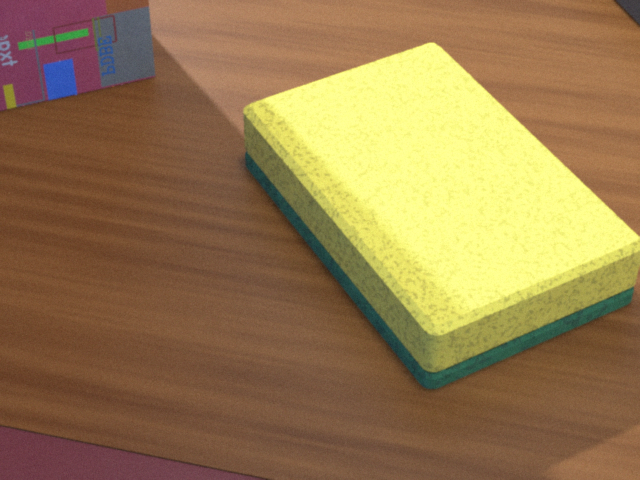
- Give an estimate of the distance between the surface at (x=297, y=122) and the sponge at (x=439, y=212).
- 5.6 centimeters.
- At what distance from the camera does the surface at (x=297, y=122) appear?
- 42.7 centimeters.
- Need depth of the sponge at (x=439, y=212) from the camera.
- 39.9 centimeters.
